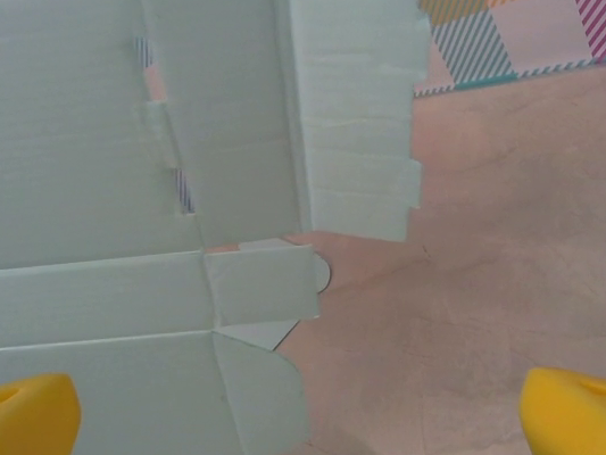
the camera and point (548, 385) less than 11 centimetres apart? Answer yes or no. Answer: Yes.
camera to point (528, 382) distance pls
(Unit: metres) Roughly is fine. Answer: About 0.09 metres.
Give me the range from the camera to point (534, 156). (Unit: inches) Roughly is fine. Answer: About 16 inches.
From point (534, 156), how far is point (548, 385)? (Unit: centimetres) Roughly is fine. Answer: About 38 centimetres.
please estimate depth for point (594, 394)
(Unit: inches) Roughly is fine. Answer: About 3 inches.
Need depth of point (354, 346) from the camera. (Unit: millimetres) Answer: About 378 millimetres.
